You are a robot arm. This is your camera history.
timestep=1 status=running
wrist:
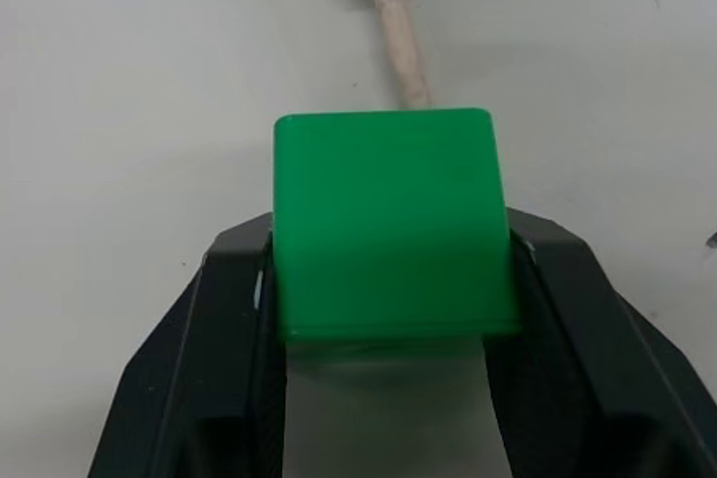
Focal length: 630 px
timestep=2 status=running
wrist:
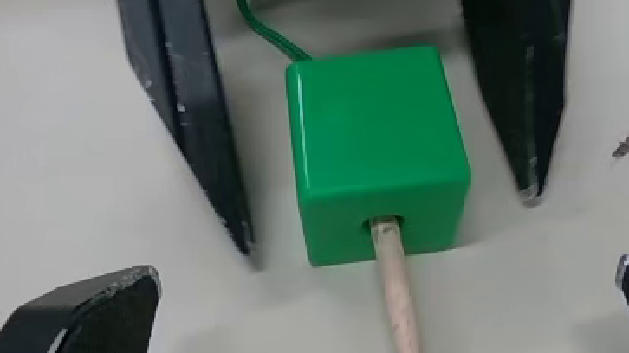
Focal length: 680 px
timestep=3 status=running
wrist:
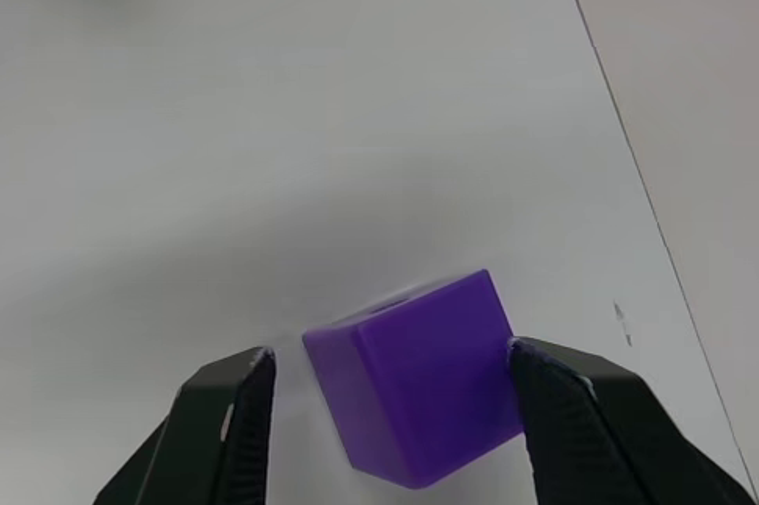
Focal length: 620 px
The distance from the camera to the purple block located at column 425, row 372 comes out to 10.0cm.
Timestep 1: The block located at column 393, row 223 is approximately 2.8cm in width.
